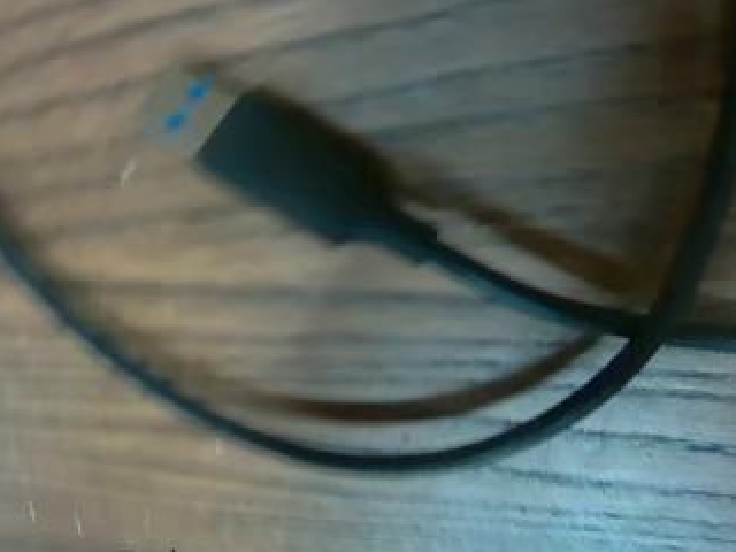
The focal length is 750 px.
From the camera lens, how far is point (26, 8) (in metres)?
0.127

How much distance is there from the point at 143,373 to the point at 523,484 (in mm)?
76

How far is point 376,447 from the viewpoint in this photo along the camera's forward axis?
138 mm

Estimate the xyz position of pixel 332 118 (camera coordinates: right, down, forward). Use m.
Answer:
(-0.006, -0.024, 0.118)

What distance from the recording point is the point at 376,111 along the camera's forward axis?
116 millimetres

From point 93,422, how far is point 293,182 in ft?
0.249

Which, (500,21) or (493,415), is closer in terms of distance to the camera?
(500,21)

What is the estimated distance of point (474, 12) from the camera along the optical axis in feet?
0.351

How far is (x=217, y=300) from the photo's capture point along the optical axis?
13.6 cm

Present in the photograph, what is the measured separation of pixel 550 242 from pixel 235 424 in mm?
71

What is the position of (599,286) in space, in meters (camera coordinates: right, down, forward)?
(0.036, 0.002, 0.115)

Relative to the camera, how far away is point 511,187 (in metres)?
0.114

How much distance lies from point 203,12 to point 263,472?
0.086 metres

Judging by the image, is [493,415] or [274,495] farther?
[274,495]

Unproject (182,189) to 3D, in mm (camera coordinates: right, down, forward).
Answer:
(-32, -15, 130)

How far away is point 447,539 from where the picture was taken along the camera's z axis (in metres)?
0.141

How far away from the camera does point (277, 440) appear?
14.4cm

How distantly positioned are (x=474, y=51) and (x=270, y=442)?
3.20 inches

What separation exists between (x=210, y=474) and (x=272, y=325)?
4.0 cm

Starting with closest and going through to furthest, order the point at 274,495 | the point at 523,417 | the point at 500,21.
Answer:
the point at 500,21 → the point at 523,417 → the point at 274,495

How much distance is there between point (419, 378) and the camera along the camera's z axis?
0.426ft

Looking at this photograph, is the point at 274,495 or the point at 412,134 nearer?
the point at 412,134

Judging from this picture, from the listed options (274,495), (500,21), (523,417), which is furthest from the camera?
(274,495)
